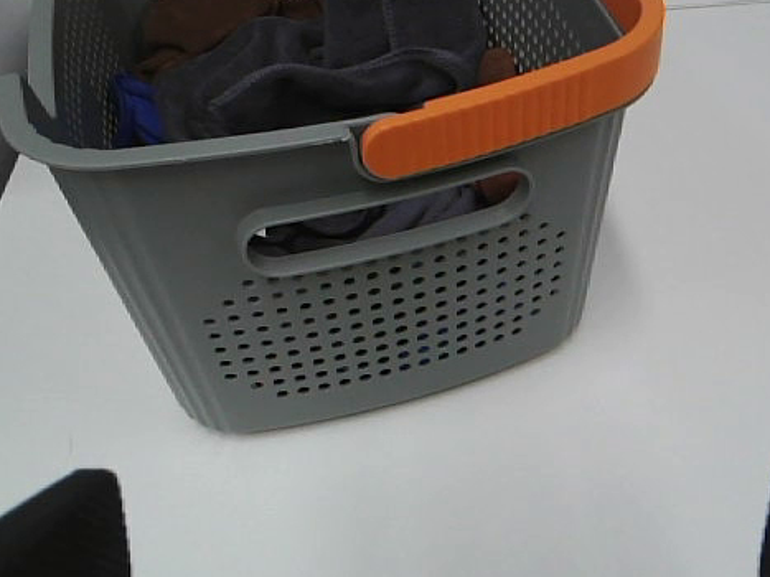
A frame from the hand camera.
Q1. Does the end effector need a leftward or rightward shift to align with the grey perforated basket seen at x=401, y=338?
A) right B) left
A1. B

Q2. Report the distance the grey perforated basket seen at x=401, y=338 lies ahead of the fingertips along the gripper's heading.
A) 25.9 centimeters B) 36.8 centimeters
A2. A

